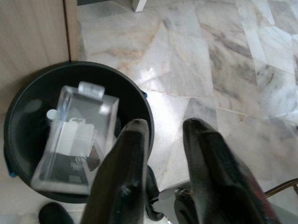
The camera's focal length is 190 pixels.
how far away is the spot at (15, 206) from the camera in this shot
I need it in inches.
21.3 in.
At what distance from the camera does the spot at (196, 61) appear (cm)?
90.8 cm.
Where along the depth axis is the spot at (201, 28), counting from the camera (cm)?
96.4 cm.
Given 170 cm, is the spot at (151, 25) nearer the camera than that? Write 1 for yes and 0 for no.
1
